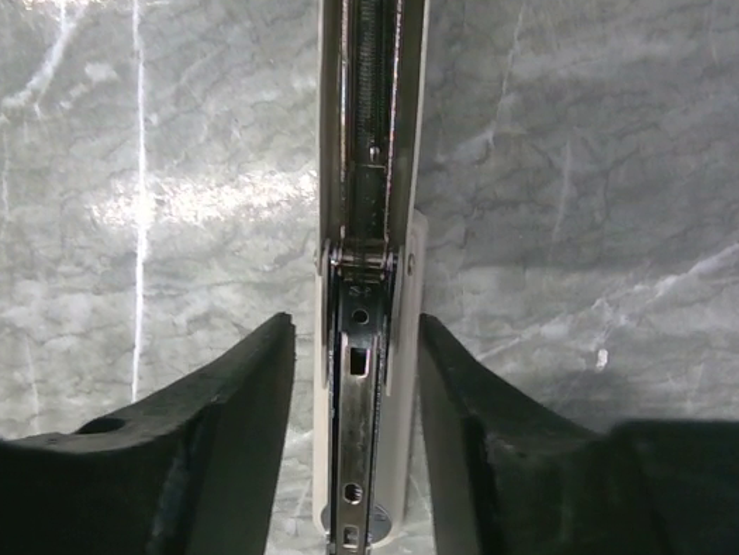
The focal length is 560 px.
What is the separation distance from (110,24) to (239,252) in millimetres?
73

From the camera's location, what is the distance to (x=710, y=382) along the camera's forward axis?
0.18m

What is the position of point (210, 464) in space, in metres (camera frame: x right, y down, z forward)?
(-0.022, 0.025, 0.076)

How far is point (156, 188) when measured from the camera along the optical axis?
16.9 cm

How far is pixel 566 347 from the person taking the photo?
180 mm

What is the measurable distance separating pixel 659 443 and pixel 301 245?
147mm

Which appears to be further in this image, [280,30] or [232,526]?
[280,30]

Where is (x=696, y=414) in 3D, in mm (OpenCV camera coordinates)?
(111, 47, 188)

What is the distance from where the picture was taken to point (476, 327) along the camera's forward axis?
181mm

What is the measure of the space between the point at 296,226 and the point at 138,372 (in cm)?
9.1

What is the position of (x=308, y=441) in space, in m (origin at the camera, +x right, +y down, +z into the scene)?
(-0.023, 0.063, 0.216)

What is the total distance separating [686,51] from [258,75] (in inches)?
4.30

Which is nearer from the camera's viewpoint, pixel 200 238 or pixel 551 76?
pixel 551 76

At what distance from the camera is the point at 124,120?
0.520 ft

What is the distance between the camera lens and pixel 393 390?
0.20 m

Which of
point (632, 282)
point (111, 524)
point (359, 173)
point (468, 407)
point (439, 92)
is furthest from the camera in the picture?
point (632, 282)

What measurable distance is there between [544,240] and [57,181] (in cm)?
15.1

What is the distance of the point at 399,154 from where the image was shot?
0.398 feet

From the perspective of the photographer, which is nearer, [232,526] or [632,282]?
[232,526]

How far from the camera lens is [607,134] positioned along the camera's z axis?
0.14 m

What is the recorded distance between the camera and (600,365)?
183 mm

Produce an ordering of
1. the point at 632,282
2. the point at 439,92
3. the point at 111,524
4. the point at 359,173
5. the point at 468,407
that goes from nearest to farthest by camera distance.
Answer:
the point at 111,524, the point at 468,407, the point at 359,173, the point at 439,92, the point at 632,282

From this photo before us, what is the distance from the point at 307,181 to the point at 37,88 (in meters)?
0.08
